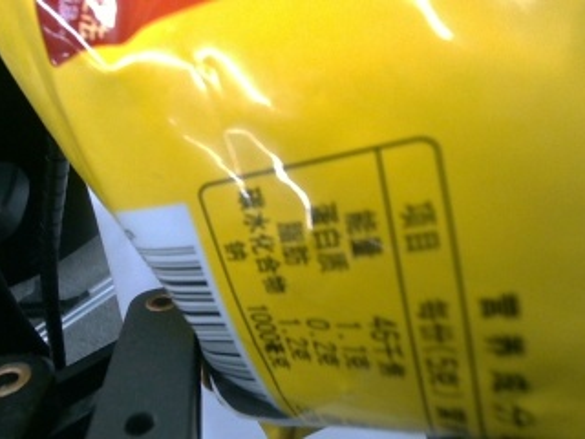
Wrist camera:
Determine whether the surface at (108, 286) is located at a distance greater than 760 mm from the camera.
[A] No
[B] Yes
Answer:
B
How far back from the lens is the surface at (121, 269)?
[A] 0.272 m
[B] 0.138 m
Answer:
A
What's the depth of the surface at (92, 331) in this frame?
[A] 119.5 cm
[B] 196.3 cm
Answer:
A
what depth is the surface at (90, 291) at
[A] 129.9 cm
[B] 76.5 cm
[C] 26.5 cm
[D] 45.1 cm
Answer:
A
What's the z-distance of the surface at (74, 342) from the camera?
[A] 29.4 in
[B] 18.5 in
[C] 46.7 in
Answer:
C
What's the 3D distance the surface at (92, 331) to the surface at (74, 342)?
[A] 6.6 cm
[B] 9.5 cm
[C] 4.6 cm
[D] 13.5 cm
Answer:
A
